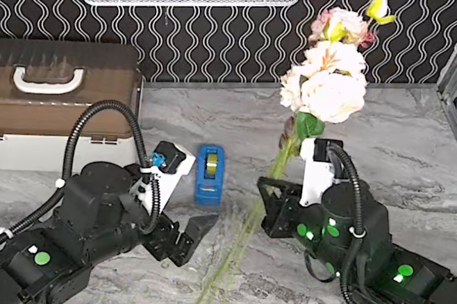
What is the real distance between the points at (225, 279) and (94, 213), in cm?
46.5
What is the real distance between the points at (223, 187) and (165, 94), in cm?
28.3
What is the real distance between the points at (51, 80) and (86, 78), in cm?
6.3
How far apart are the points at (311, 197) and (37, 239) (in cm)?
35.7
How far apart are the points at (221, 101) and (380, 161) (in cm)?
36.9
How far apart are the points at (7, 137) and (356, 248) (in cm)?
65.9
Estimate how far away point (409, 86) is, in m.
1.253
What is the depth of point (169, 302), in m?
0.899
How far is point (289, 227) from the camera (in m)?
0.684
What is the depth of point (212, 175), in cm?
102.9
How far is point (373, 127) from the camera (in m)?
1.150
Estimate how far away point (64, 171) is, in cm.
54.5
